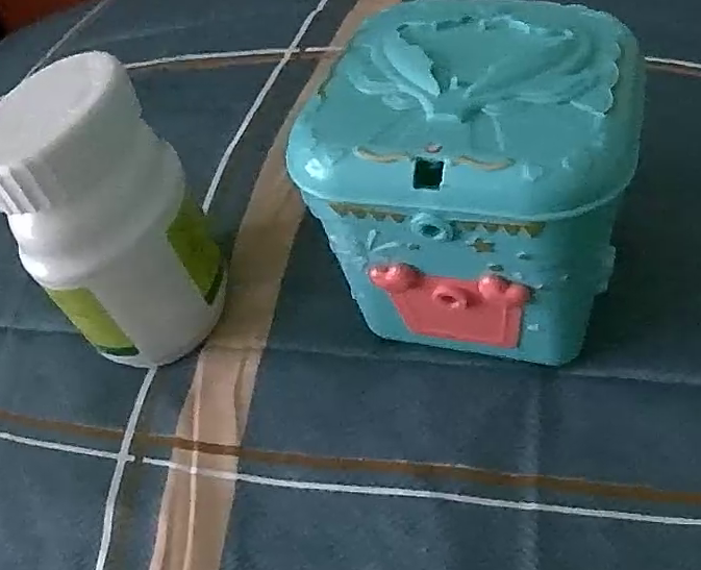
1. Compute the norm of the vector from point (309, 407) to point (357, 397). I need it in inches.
Estimated: 0.6 inches.
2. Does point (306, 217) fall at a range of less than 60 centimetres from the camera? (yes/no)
Yes.
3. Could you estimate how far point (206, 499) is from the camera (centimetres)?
18.8 centimetres from the camera.
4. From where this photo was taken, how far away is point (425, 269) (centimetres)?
I'd say 16.4 centimetres.
